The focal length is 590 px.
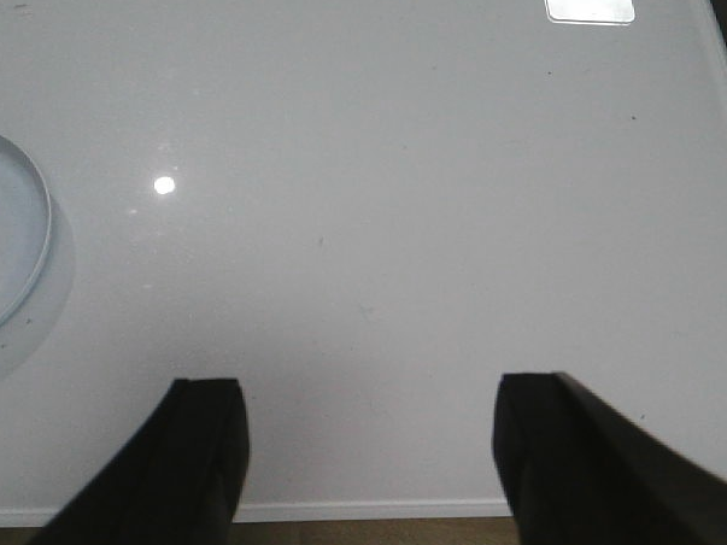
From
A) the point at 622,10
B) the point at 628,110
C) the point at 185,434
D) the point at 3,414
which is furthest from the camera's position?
the point at 622,10

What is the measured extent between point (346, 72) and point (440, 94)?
80mm

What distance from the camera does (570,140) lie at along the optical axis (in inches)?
18.99

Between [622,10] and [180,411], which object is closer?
[180,411]

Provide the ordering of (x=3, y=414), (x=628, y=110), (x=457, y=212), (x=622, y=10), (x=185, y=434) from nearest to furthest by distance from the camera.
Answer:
(x=185, y=434) < (x=3, y=414) < (x=457, y=212) < (x=628, y=110) < (x=622, y=10)

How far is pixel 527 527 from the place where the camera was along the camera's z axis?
0.094 metres

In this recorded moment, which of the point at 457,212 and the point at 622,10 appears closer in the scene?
the point at 457,212

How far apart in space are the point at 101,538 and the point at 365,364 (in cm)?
32.9

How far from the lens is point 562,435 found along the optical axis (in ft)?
0.314

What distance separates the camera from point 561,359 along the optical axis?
0.412m

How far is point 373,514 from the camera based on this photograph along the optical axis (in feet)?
1.204

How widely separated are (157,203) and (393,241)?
0.176m

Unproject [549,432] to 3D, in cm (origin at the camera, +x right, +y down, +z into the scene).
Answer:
(3.0, 2.6, 9.7)

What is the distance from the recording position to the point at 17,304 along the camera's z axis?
39.4 cm

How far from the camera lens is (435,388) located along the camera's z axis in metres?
0.398

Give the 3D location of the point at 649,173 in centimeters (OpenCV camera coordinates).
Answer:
(22.6, -7.9, 47.5)

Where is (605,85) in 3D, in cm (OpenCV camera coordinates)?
(20.5, -15.9, 50.6)

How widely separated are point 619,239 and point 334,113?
24.0cm

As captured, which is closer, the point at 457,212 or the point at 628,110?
the point at 457,212

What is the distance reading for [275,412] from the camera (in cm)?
38.6

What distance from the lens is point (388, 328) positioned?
0.412 m

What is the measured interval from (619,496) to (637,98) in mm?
497

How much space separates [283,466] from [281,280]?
124 mm
